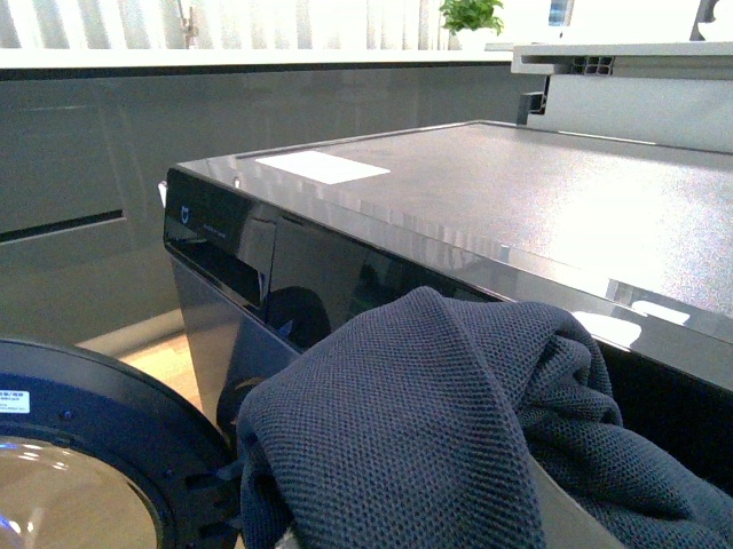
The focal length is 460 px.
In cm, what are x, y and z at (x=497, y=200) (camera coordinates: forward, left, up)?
(33.3, -9.6, 5.8)

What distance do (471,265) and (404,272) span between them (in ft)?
0.107

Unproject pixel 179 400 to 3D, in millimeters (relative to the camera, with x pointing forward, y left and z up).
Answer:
(462, 191, -123)

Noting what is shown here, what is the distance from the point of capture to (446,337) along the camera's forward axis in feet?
0.254

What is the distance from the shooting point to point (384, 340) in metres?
0.081

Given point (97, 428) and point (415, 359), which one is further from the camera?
point (97, 428)

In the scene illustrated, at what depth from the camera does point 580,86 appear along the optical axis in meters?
0.642

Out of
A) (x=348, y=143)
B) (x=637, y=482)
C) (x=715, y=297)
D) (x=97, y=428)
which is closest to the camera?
(x=637, y=482)

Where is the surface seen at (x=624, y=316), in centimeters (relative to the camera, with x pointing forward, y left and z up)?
(17.7, -10.1, -1.4)

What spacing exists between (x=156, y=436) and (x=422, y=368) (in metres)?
0.455

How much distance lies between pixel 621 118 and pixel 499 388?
2.218 ft

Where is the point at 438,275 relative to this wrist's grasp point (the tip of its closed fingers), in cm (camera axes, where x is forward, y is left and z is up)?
(11.2, -2.5, 2.5)

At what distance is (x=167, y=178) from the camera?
1.422ft

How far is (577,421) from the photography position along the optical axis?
0.088 meters

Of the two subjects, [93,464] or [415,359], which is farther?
[93,464]

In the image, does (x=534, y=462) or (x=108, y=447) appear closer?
(x=534, y=462)

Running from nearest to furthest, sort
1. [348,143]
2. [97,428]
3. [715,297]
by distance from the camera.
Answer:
[715,297], [97,428], [348,143]

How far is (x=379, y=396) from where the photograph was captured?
0.071 metres

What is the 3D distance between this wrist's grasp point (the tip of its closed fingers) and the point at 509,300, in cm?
10.2

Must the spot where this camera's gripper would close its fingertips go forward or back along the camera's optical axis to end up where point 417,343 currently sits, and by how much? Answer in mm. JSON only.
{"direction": "back", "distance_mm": 22}

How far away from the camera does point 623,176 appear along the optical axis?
0.403m

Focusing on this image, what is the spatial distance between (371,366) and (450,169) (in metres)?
0.374

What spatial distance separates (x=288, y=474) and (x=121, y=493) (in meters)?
0.517

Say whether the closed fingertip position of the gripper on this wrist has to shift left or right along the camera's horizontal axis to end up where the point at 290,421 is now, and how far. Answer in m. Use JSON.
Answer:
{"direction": "left", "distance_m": 0.019}

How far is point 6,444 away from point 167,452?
0.142m

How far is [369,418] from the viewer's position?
0.068 m

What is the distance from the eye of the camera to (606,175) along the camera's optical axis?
40.7 centimetres
